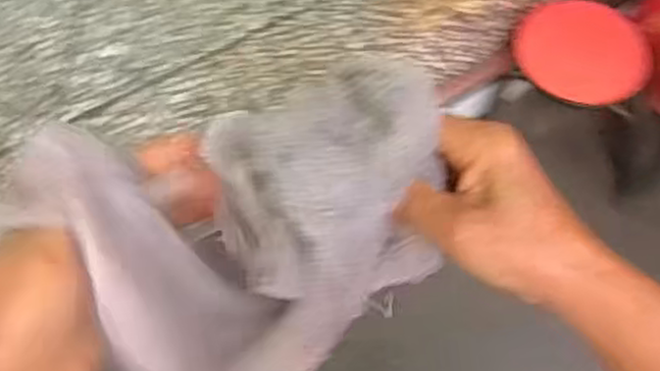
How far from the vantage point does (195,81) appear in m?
1.281

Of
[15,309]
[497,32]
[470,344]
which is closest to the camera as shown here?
[15,309]

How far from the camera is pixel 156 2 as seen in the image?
131.0cm

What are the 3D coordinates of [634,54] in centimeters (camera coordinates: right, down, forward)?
(46.6, -20.0, 112.1)

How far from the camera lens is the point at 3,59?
126.5cm

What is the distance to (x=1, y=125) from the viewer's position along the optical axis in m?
1.246

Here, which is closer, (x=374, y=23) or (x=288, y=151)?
(x=288, y=151)

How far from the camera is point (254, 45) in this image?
1297mm

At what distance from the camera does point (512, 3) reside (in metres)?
1.327

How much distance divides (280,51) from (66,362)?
1031 mm

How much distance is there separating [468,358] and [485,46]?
52.9 centimetres

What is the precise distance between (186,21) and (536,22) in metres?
0.587

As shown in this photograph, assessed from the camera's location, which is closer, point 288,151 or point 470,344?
point 288,151

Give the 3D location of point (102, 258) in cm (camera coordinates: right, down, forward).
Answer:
(-8.5, 2.7, 28.9)

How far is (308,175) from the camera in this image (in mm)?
292

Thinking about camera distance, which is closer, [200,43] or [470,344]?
[470,344]

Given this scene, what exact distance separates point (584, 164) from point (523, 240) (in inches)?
41.01

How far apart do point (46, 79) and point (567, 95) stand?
2.774ft

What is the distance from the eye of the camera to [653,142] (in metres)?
1.230

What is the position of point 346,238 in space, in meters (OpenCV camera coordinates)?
(0.007, 0.021, 0.302)

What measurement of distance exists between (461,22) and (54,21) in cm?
69.4

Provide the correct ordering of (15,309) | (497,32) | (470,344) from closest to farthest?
(15,309), (470,344), (497,32)

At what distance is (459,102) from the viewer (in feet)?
4.087
